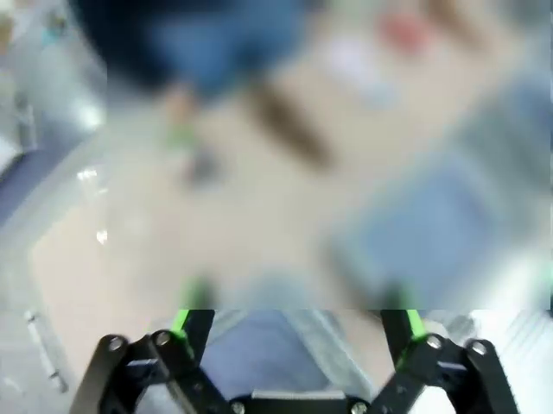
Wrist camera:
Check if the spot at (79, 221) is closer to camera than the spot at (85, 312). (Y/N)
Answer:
N
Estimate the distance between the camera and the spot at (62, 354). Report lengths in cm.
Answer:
34 cm
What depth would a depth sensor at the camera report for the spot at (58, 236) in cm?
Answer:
42 cm
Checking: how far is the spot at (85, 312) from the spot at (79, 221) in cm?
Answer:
15 cm
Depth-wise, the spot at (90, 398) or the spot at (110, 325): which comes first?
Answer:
the spot at (90, 398)
